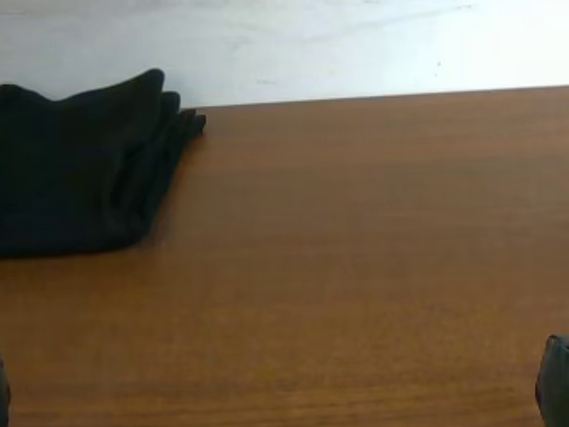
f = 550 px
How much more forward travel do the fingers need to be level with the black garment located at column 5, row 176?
Estimated 13.7 in.

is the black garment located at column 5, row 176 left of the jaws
Yep.

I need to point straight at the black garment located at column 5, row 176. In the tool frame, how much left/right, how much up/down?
The gripper should go 9.2 in to the left and 5.3 in down.

